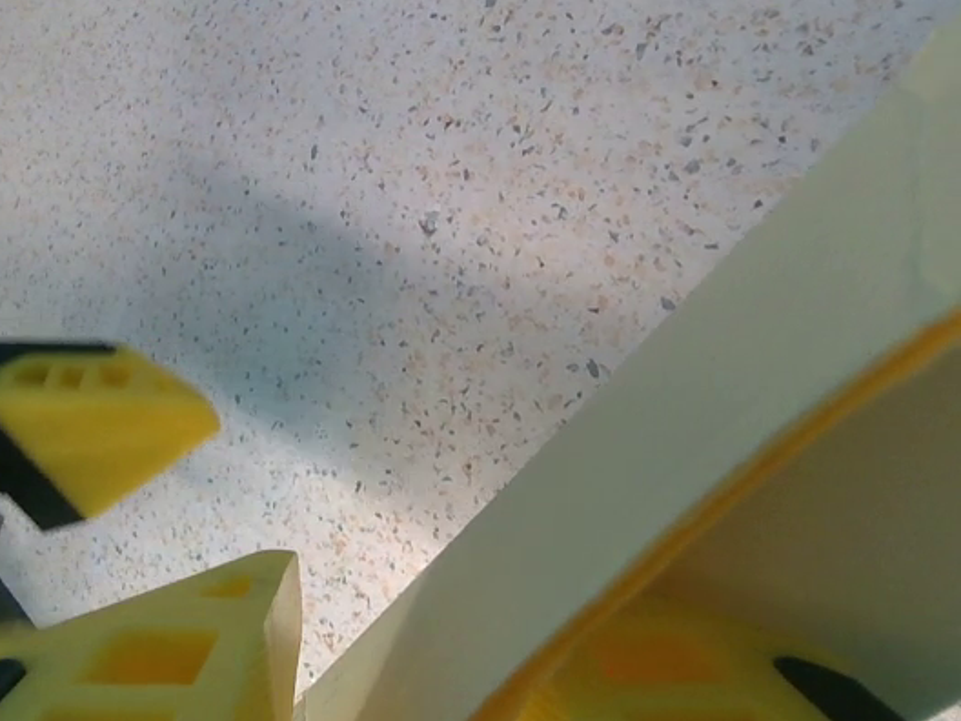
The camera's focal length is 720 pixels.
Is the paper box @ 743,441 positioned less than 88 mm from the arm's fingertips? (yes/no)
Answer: Yes
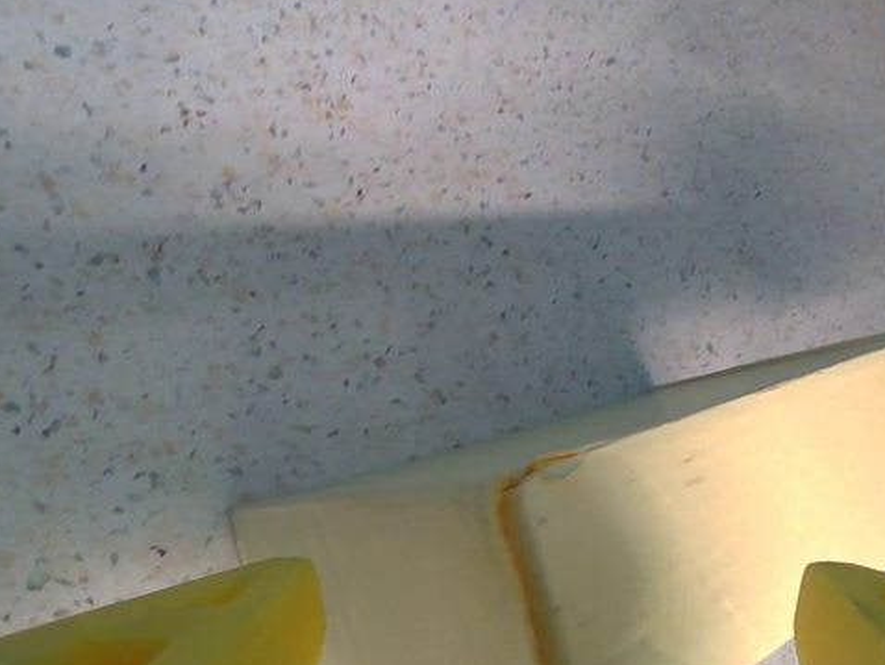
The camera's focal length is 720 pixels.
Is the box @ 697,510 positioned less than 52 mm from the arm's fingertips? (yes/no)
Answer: Yes
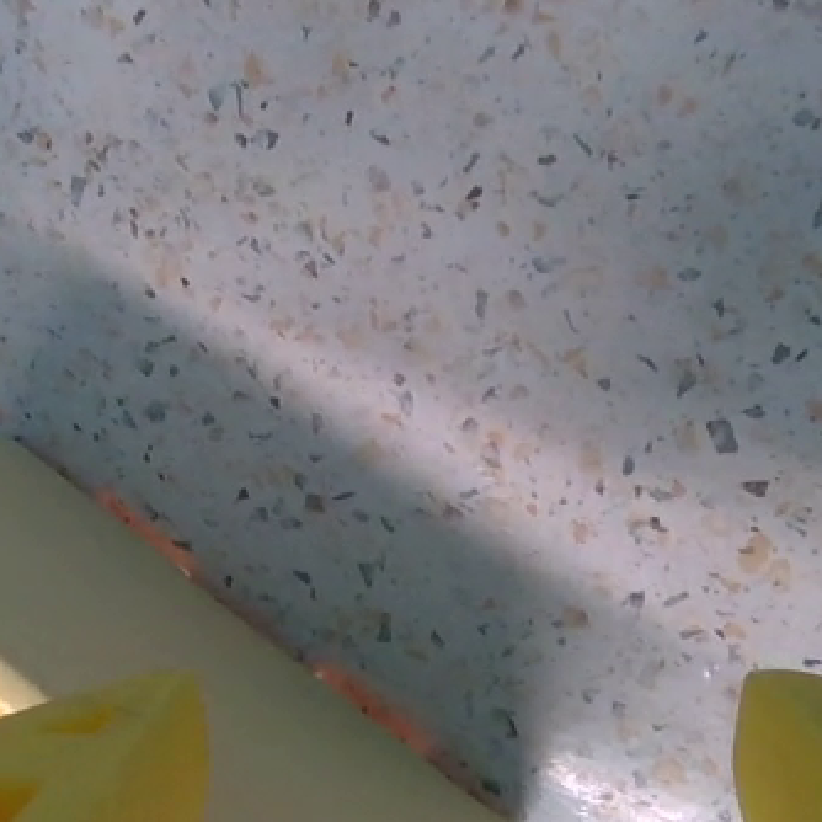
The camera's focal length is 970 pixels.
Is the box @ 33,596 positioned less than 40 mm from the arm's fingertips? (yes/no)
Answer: No
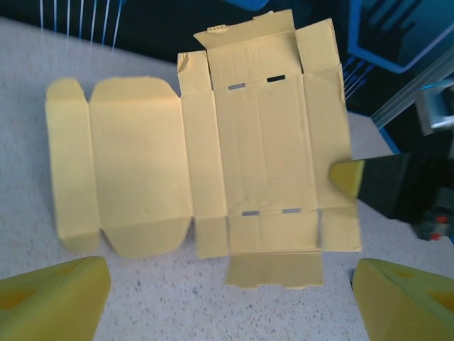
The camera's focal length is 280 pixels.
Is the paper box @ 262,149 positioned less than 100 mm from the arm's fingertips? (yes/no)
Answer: No
